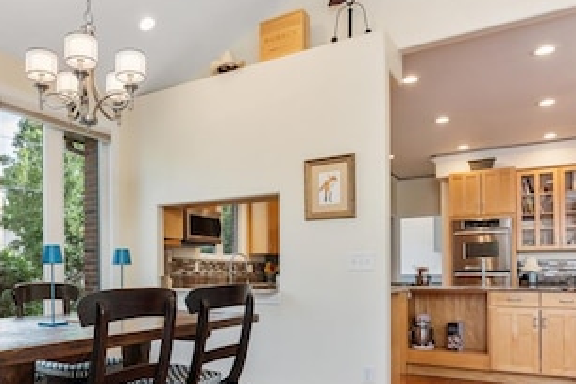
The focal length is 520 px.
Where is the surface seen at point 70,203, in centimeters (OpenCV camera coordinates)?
(-186, 9, 418)

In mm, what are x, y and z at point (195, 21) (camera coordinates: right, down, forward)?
(-789, -1348, 4354)

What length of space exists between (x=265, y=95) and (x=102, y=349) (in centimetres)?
292

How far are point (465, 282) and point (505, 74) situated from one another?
321 centimetres

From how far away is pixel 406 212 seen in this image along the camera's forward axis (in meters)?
9.27

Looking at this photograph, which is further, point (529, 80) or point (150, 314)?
point (529, 80)

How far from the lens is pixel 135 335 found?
2.06 m

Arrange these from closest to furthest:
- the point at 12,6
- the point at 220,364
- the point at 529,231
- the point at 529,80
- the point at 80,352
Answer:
the point at 80,352 < the point at 12,6 < the point at 220,364 < the point at 529,80 < the point at 529,231

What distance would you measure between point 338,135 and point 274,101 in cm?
62

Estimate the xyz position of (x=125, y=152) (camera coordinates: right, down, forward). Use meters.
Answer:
(-1.52, -0.37, 4.70)

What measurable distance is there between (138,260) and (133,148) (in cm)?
104

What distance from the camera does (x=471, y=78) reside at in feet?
17.0

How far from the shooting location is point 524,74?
5189mm

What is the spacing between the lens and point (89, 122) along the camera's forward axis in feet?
9.10

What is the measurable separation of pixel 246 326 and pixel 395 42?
2539 mm

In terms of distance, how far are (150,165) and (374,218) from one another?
2096 millimetres

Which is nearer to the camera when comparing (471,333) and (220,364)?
(220,364)

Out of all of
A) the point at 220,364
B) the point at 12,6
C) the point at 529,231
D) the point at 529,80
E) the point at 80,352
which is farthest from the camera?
the point at 529,231

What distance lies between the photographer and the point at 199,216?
508cm

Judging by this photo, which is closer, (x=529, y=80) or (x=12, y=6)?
(x=12, y=6)

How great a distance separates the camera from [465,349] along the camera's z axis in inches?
219

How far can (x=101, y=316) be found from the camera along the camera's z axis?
165 centimetres

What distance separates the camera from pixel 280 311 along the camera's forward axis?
12.9 feet
